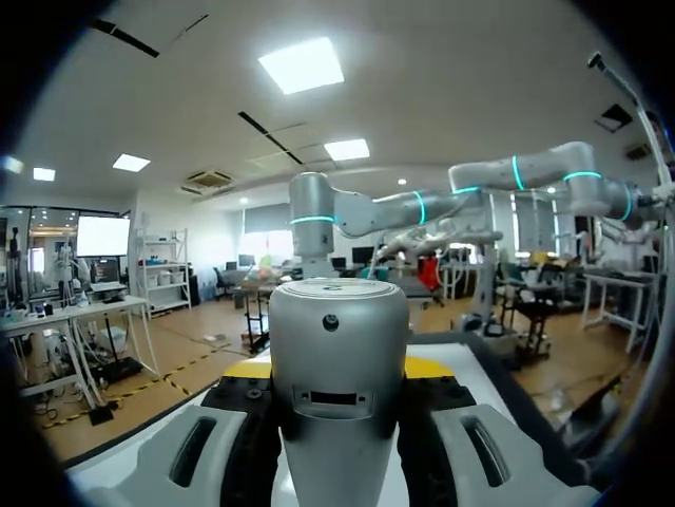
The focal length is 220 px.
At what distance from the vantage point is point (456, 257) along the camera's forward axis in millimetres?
4570

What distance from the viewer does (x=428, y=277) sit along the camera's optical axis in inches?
151.49

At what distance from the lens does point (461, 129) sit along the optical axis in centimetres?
227.4

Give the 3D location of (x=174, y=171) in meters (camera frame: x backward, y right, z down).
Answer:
(-2.849, -2.927, -1.560)

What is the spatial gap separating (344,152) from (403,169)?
3.894 feet

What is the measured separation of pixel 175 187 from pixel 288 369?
16.927ft

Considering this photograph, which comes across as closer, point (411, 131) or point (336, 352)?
point (336, 352)

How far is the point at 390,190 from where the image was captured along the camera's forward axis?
15.826 feet

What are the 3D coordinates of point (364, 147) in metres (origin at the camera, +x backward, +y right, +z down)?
(-3.023, 0.328, -1.697)

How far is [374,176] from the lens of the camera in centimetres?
406.6

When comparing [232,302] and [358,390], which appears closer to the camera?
[358,390]

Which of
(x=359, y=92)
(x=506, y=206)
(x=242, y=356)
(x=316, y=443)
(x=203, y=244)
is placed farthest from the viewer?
(x=203, y=244)

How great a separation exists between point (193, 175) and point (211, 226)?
6.003 feet

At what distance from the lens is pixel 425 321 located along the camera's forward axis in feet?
9.945

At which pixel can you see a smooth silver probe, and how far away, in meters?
(338,349), 0.065 meters

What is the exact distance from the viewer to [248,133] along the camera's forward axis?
235.6cm

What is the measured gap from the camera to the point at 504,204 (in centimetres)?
400.2

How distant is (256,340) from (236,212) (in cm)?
437.9
